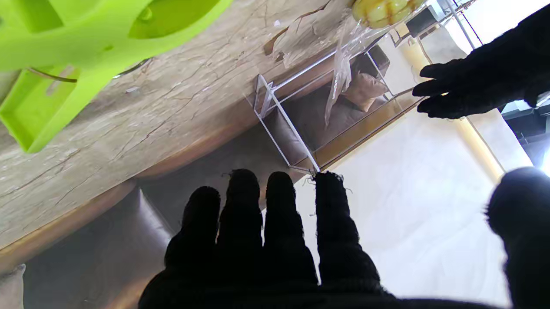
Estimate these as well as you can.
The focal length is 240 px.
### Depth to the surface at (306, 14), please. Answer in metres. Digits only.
0.251

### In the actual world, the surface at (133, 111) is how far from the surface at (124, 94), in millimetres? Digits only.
39

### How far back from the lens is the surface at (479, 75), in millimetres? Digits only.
264

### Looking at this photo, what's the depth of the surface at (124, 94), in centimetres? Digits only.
19.0

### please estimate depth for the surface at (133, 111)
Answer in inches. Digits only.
8.9

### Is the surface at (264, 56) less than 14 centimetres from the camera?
no

